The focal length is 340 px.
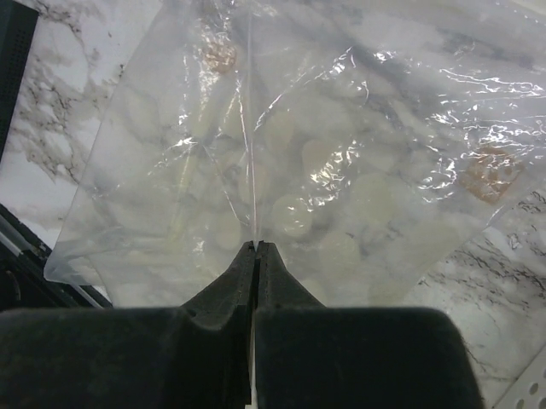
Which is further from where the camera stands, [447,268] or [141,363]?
[447,268]

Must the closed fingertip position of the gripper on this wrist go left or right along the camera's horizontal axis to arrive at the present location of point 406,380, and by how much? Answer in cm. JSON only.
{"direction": "right", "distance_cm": 1.7}

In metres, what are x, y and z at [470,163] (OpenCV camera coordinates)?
(0.139, -0.031, 0.237)

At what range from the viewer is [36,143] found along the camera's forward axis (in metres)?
0.37

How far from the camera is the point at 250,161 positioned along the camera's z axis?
28.9 centimetres

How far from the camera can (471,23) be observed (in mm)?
228

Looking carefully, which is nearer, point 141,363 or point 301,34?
point 141,363

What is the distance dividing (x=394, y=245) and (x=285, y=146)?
11.8cm

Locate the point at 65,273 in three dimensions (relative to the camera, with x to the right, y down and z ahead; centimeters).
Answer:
(-23.7, 7.5, 37.3)

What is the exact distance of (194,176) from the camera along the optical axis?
308 mm

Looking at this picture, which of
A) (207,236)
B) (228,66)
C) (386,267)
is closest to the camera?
(386,267)

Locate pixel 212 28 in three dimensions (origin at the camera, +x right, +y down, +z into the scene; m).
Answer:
(-0.054, -0.154, 0.287)

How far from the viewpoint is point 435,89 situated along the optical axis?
23.9 centimetres

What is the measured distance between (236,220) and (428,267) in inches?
6.37

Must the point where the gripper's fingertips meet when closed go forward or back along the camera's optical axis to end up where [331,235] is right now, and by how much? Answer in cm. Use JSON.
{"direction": "forward", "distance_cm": 12.4}

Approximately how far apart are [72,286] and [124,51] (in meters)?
0.26

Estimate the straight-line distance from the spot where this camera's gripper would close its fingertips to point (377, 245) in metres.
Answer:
0.14

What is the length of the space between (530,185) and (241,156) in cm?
21.7

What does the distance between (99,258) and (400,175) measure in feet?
1.01

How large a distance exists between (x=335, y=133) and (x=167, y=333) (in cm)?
24.8

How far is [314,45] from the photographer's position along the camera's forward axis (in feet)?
0.86

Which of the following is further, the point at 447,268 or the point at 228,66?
the point at 228,66

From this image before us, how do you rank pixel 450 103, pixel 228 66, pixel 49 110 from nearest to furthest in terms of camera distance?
1. pixel 450 103
2. pixel 228 66
3. pixel 49 110

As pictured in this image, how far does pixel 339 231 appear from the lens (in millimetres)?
271

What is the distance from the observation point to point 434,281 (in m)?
0.25

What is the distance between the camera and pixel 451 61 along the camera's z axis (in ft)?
0.77

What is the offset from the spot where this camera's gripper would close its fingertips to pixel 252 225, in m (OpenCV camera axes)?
(-0.014, -0.003, 0.146)
